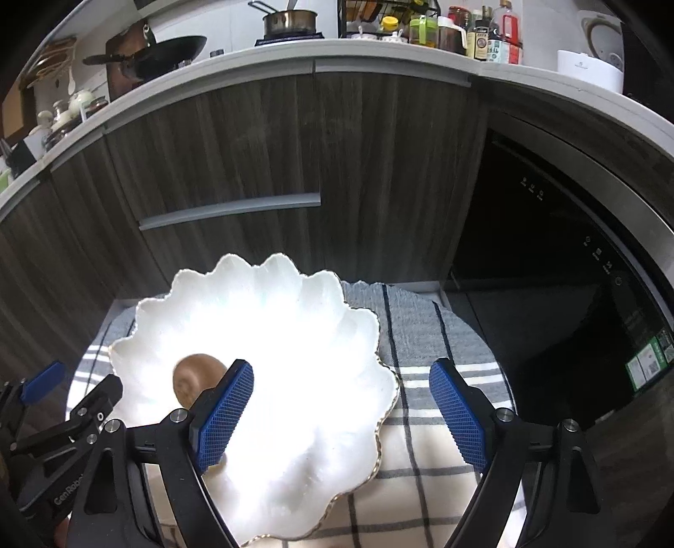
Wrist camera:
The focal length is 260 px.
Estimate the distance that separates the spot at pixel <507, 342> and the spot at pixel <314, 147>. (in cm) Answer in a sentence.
The estimated distance from the spot at pixel <314, 147> to the spot at pixel <507, 342> is 63.8 cm.
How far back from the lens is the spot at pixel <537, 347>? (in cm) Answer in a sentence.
The estimated depth of the spot at pixel <537, 347> from the camera is 39.4 cm.
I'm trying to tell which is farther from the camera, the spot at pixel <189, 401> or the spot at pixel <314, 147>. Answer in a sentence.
Checking the spot at pixel <189, 401> against the spot at pixel <314, 147>, the farther from the camera turns out to be the spot at pixel <314, 147>.
